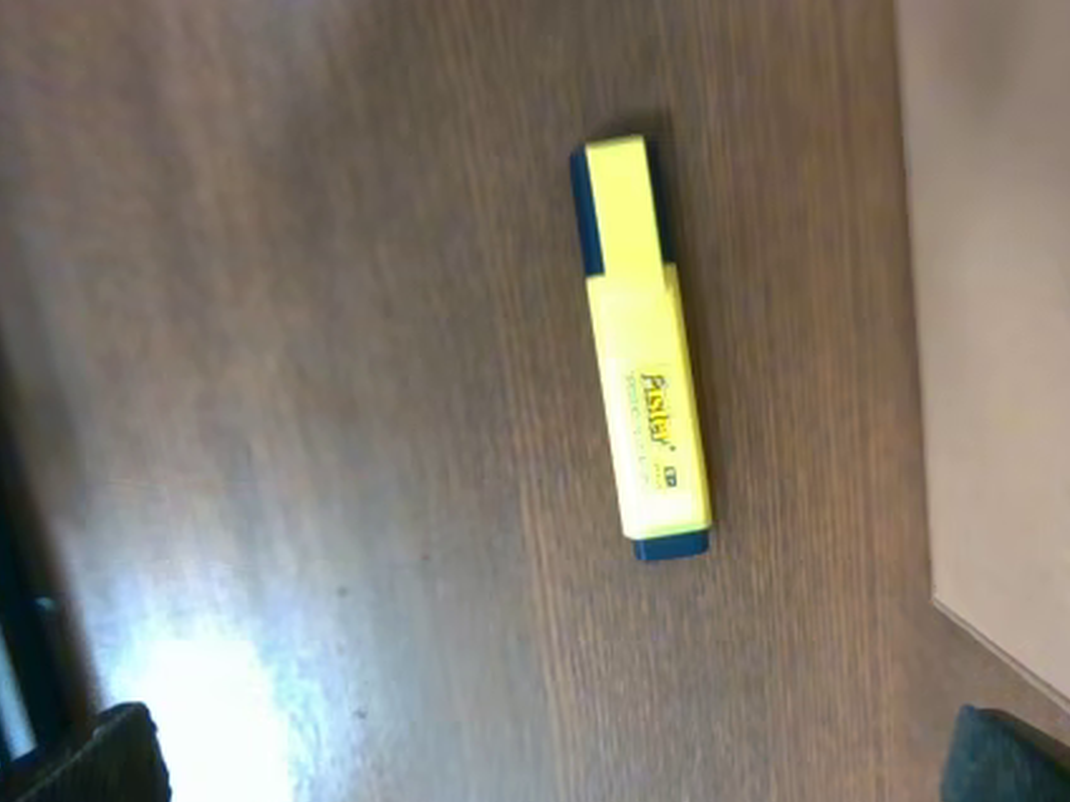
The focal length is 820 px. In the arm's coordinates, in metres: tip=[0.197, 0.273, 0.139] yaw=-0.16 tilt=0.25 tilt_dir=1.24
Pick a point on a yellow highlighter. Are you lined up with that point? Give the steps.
Yellow highlighter: pixel (629, 261)
Going straight down, the gripper lands at: (543, 469)
Offset right in the image ≈ 0.022 m
Offset up in the image ≈ 0.060 m
Image right, in the arm's axes = (cos(yaw), sin(yaw)) = (cos(-0.16), sin(-0.16)) = (0.987, -0.159)
Image up, in the arm's axes = (-sin(yaw), cos(yaw)) = (0.159, 0.987)
Move = offset right × image right + offset up × image up = 0.022 × (0.987, -0.159) + 0.060 × (0.159, 0.987) = (0.031, 0.056) m
Goal = tip + move = (0.197, 0.273) + (0.031, 0.056) = (0.228, 0.329) m
Distance to move = √(0.031² + 0.056²) = 0.064 m
Lined up (within 0.02 m)? 0.064 ≥ 0.02, so no
